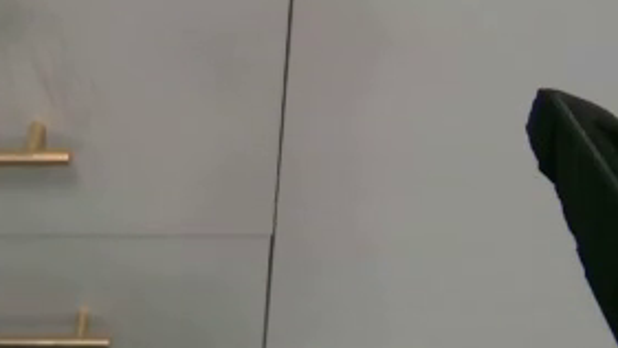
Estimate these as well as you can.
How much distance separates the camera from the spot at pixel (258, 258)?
54.0 cm
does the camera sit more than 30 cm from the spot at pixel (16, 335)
Yes
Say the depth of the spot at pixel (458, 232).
53.8 cm
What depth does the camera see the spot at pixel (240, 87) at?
41.3 cm
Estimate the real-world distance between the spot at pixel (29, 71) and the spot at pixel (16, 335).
30.0 cm
